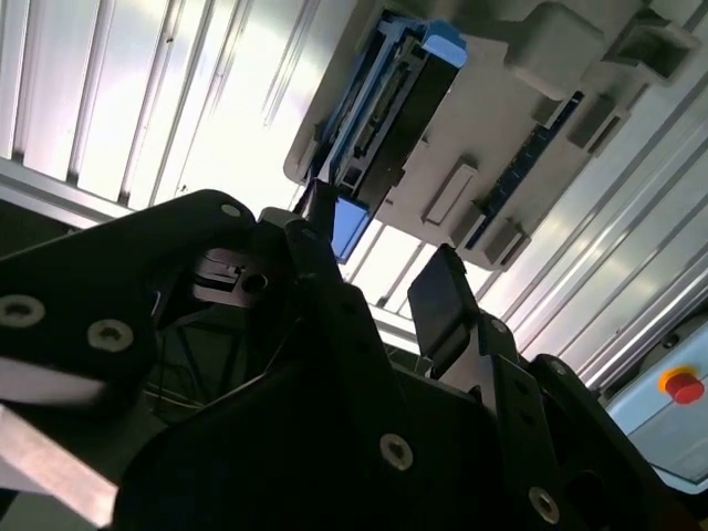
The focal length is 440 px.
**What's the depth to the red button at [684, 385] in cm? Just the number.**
40.5

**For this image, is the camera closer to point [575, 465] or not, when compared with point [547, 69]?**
yep

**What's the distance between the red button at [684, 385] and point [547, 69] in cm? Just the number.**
37.9

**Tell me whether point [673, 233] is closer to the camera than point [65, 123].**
nope

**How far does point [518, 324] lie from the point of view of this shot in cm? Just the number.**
43.4

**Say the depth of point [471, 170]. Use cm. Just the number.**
33.0

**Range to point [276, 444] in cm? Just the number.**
6.9

